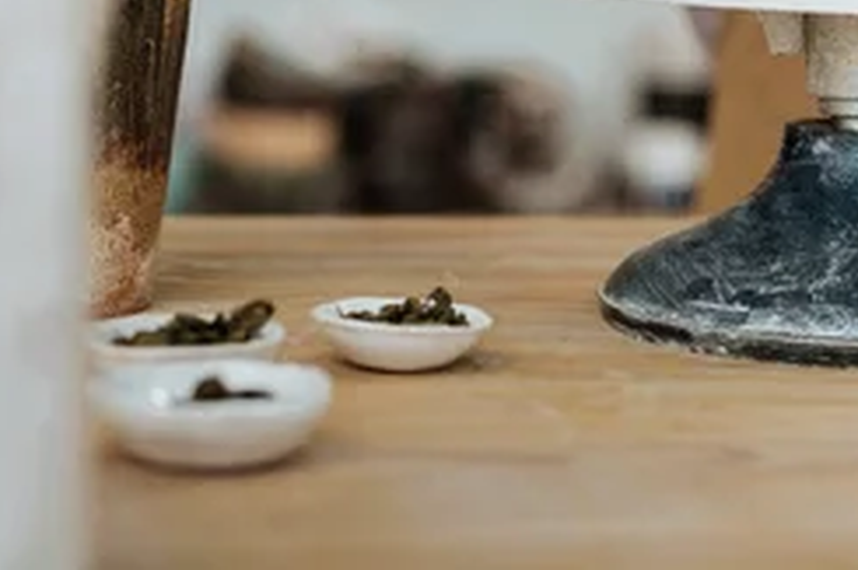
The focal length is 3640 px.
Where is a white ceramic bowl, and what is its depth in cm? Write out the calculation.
Location: (211, 424)
Edges: (96, 414), (327, 410)
Size in the image = √((327 - 96)² + (414 - 410)²) = 231 px
True size ≈ 6.7 cm
Distance from the camera = focal length · true size / size in the image = 3640 · 6.7 / 231 = 105.6 cm
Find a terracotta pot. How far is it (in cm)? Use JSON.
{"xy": [141, 99], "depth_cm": 122.5}
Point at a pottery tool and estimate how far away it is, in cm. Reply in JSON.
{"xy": [845, 180], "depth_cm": 126.9}
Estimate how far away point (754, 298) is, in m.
1.231
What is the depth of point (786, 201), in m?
1.272
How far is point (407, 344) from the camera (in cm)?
117.5
